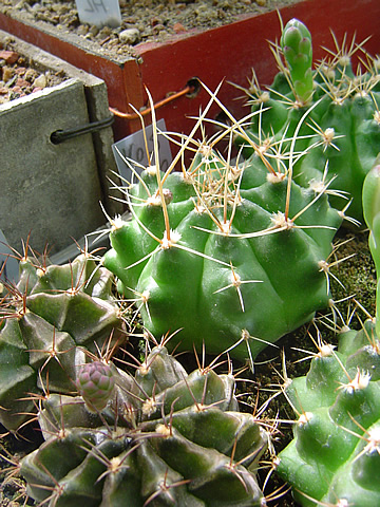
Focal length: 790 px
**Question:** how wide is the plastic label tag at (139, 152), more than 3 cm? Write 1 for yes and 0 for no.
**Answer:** 0

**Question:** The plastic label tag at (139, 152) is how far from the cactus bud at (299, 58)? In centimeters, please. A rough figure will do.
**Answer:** 6

